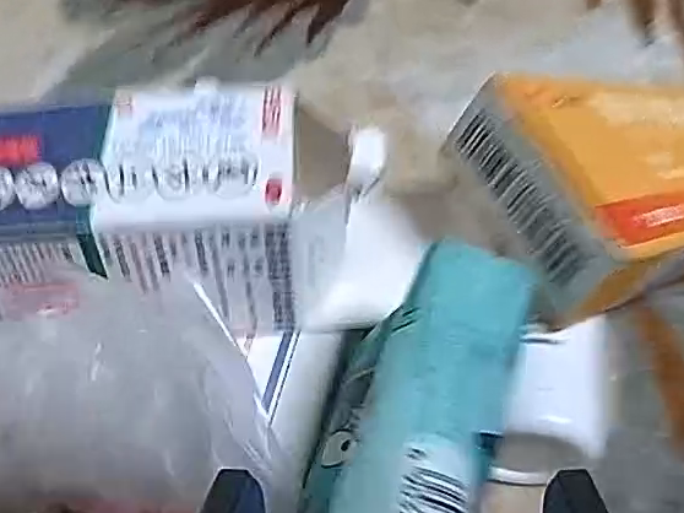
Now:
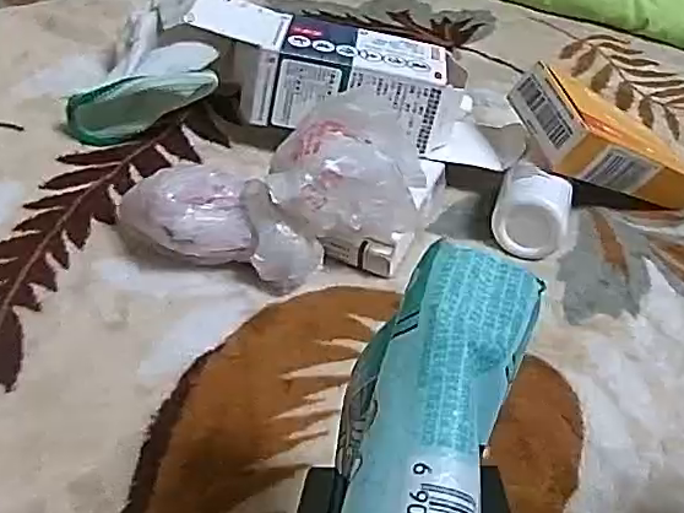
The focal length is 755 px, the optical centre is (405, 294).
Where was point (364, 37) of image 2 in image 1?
[124, 127]
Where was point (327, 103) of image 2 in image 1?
[29, 393]
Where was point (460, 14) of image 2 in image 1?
out of view
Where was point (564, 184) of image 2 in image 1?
[582, 338]
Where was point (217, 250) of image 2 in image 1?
out of view
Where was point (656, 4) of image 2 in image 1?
out of view
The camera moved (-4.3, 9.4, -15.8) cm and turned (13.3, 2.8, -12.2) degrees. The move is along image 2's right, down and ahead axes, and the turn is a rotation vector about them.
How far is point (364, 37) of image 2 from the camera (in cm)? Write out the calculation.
Match in image 1: (124, 127)
Lens distortion: too large to triangulate
Estimated depth ≈ 30.6 cm
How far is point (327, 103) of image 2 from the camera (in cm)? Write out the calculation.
Match in image 1: (29, 393)
Lens distortion: too large to triangulate
Estimated depth ≈ 25.9 cm
